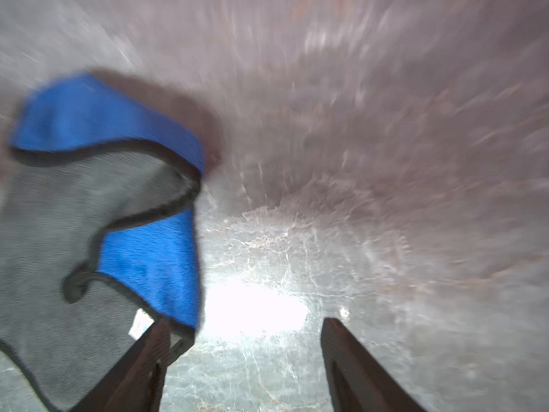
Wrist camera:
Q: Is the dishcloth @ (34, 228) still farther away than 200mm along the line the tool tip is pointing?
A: no
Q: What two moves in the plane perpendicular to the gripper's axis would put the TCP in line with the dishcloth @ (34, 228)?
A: left 19.1cm, down 2.5cm
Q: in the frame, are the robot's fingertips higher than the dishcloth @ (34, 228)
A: no
